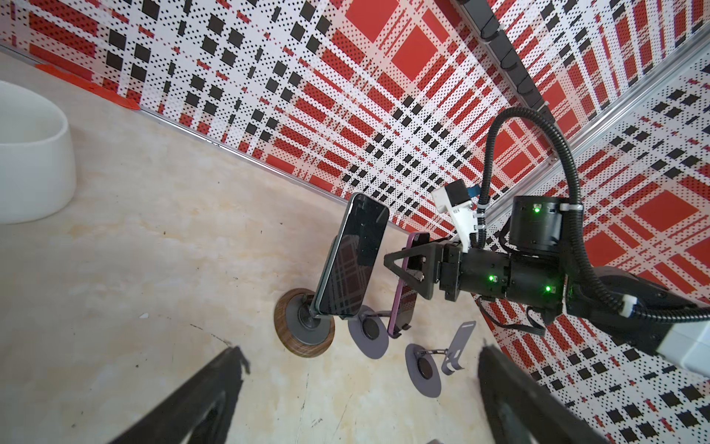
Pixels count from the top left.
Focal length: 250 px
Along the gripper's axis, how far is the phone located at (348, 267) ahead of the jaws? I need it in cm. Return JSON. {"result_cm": 19.2}
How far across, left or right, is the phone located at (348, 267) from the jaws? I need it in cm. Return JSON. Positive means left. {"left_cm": 1.2}
